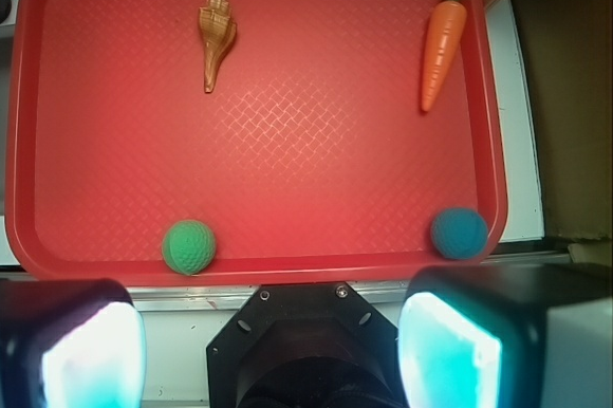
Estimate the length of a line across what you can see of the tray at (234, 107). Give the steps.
True size ≈ 43.4 cm
Edge pixels: (8, 115), (496, 99)
Apparent size = √((496 - 8)² + (115 - 99)²) = 488 px
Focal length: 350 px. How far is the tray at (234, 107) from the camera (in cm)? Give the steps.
Distance = focal length × true size / apparent size = 350 × 43.4 / 488 = 31.1 cm
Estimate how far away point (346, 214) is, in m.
0.30
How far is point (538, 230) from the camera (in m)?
0.30
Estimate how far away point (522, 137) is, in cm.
30.7
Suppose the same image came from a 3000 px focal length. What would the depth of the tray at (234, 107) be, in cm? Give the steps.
Distance = focal length × true size / apparent size = 3000 × 43.4 / 488 = 266.8 cm
